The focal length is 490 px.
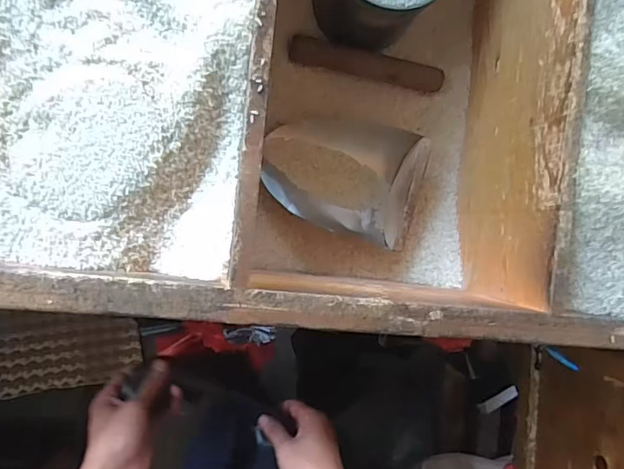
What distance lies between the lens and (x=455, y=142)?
649 millimetres

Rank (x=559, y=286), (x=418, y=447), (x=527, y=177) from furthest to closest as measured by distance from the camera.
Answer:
(x=418, y=447) > (x=527, y=177) > (x=559, y=286)

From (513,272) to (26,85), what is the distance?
487mm

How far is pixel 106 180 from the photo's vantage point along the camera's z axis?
0.405 meters

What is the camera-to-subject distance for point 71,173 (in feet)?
1.314

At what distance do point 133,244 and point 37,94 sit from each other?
145 mm

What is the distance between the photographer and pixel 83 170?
15.84 inches

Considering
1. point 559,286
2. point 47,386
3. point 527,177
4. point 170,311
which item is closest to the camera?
point 170,311

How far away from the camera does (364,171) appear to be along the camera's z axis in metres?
0.640

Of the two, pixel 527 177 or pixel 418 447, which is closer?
pixel 527 177

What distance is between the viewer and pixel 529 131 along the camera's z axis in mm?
506

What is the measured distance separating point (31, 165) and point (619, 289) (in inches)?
21.24

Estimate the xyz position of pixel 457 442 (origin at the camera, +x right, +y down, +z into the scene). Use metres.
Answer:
(0.355, 0.508, 1.187)

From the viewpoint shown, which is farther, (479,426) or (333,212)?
(479,426)

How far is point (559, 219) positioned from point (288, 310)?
10.43 inches

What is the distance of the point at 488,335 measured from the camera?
435 millimetres

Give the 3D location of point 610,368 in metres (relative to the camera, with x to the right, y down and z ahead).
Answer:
(0.364, 0.164, 0.593)

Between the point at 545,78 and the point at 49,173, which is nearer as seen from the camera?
the point at 49,173

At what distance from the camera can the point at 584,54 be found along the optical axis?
1.477 feet

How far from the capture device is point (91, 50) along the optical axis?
40.9 centimetres

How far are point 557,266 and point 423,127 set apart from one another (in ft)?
0.915

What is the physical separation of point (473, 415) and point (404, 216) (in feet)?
2.592

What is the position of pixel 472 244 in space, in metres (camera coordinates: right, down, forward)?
(0.197, 0.013, 0.597)
